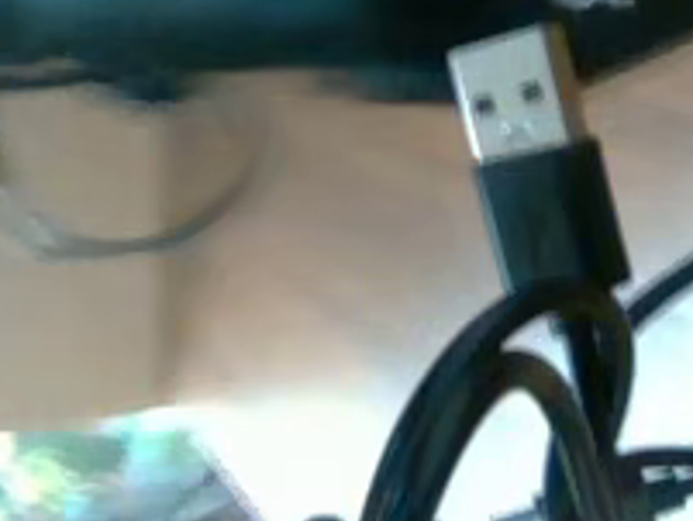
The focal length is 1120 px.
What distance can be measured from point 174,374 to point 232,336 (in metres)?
0.161

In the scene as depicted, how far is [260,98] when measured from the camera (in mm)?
710

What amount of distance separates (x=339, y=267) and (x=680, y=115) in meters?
0.285

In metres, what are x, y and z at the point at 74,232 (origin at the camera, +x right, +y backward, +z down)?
(-0.216, -0.904, -0.023)

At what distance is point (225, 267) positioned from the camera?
800 mm

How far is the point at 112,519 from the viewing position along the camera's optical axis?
275.0 centimetres

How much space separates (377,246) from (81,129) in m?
0.384

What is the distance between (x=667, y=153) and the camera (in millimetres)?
379

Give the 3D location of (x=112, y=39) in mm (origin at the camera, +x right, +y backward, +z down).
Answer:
(-36, -174, -35)

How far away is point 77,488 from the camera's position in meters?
2.733

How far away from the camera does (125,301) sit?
941 mm

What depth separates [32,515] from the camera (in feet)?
8.837

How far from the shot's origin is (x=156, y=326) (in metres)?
0.961

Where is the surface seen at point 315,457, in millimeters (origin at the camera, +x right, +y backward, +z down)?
(-18, -681, 116)

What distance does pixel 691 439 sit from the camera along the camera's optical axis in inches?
15.16
